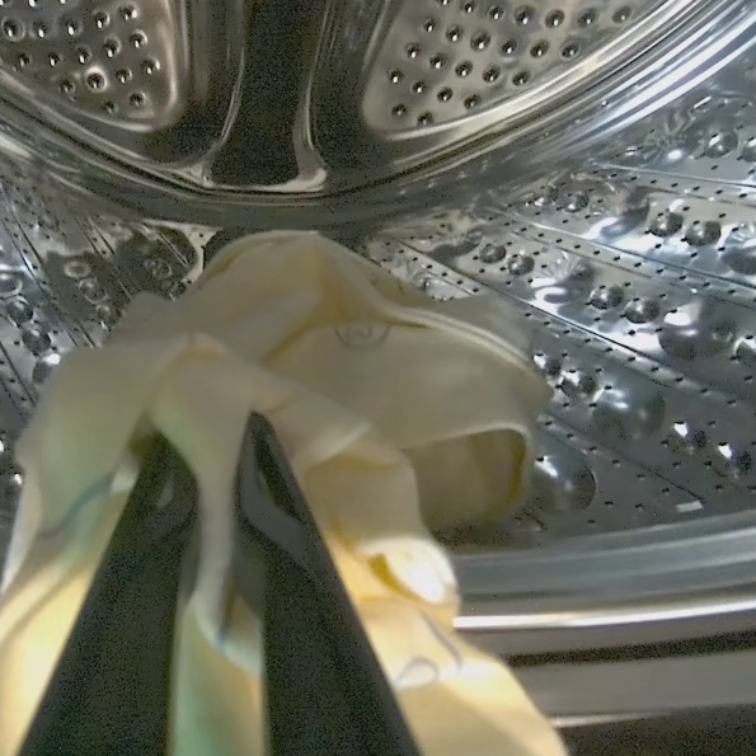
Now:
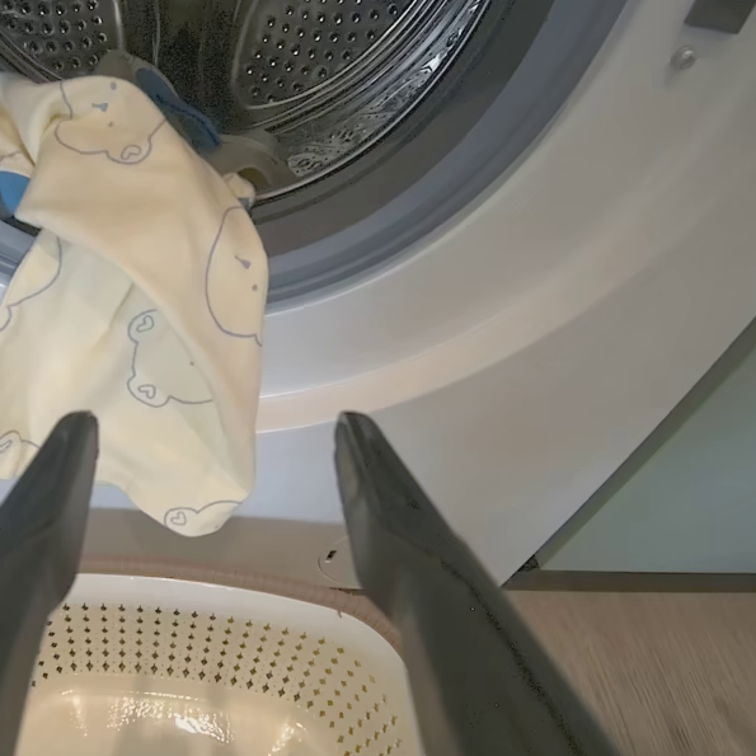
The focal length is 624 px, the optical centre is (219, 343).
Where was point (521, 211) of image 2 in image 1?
out of view
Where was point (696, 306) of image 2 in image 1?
out of view
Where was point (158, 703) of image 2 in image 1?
out of view
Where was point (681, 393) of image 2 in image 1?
out of view
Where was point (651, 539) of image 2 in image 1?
out of view
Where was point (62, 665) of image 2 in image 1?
out of view
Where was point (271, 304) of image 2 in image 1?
out of view
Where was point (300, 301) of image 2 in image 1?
out of view
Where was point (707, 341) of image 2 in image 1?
out of view
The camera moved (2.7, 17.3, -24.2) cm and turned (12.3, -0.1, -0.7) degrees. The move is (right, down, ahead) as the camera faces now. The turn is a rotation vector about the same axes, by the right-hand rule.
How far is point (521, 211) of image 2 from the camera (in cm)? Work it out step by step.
In image 1: out of view, so can't triangulate
Depth ≈ 27.5 cm
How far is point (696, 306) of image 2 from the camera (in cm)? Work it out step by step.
In image 1: out of view, so can't triangulate
Depth ≈ 28.8 cm
